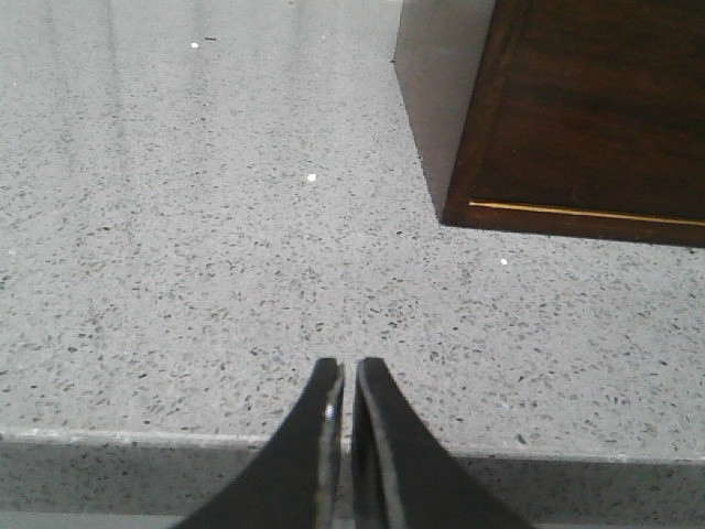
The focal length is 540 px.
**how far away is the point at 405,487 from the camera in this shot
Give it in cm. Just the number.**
6.9

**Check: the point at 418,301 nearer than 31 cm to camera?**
yes

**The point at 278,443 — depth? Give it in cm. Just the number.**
7.8

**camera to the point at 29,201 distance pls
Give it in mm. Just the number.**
233

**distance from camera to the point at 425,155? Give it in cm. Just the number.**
29.6

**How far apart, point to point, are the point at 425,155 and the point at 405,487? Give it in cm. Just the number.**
24.2

